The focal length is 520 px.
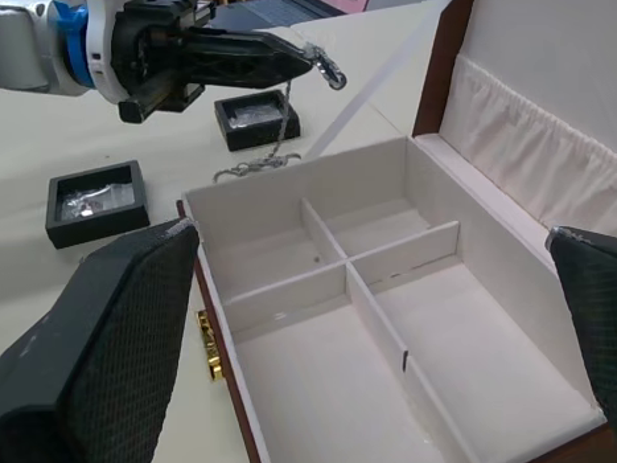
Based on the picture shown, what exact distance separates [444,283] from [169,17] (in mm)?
222

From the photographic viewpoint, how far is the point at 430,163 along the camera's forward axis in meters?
0.34

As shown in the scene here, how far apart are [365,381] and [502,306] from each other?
0.305ft

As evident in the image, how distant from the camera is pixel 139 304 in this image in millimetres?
74

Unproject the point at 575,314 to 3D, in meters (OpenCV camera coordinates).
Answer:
(0.049, 0.015, 0.094)

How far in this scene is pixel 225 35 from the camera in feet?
0.96

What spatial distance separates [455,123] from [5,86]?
0.29 meters

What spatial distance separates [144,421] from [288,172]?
27.3cm

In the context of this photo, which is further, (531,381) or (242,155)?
(242,155)

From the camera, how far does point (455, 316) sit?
0.30m

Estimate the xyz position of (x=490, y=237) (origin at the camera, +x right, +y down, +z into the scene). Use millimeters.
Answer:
(105, 4, 293)

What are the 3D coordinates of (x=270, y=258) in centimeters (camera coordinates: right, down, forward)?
(-2.6, 1.8, 35.0)

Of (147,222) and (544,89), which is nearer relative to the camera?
(544,89)

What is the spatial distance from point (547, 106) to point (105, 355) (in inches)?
10.71

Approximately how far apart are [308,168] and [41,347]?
0.29 metres

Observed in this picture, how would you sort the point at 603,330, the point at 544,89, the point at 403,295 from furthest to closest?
1. the point at 403,295
2. the point at 544,89
3. the point at 603,330

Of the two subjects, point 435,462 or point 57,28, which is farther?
point 57,28

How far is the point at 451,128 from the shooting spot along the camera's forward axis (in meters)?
0.35

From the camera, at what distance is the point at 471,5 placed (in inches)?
12.50

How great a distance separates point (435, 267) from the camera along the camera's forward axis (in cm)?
32.7

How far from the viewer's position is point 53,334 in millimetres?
64

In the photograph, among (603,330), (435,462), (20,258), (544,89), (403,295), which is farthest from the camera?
(20,258)

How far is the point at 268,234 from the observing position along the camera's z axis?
355mm
